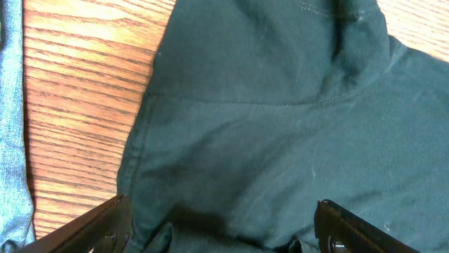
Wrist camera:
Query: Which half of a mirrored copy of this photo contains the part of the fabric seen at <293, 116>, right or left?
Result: Left
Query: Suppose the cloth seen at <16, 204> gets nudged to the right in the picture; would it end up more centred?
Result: Yes
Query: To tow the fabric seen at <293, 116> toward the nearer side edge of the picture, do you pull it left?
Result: No
